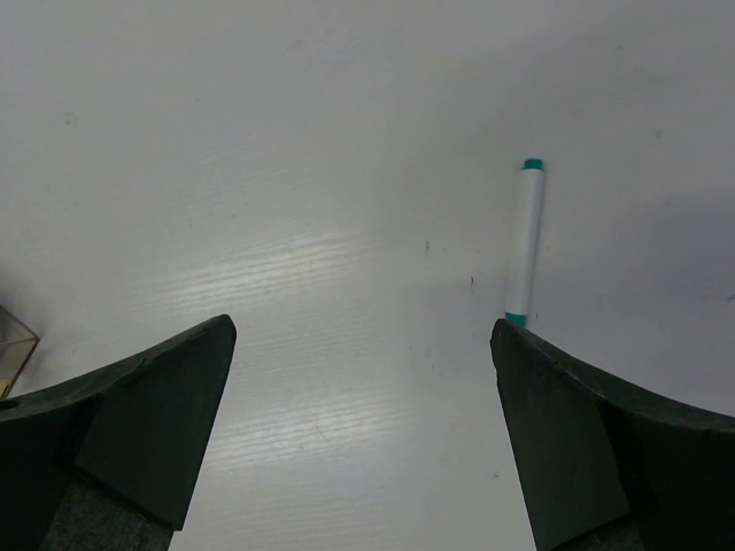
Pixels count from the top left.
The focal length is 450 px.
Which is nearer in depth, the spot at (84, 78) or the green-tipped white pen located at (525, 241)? green-tipped white pen located at (525, 241)
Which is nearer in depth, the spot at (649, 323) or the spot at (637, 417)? spot at (637, 417)
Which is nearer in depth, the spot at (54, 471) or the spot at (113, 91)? spot at (54, 471)
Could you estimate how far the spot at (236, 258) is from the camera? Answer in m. 0.306
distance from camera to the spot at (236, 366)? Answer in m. 0.309
